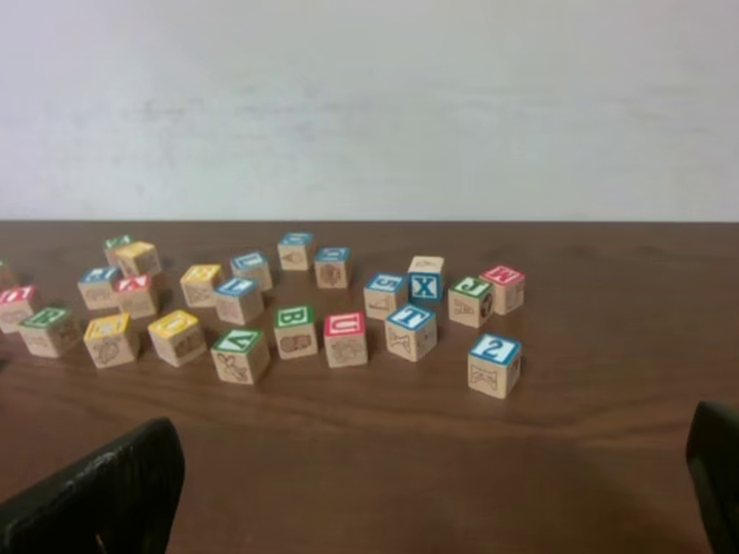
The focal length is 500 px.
* **the yellow block at (179,320) along-axis distance ahead of gripper:** 27.7 centimeters.
* **the yellow block at (179,320) side relative to gripper (left/right):** Left.
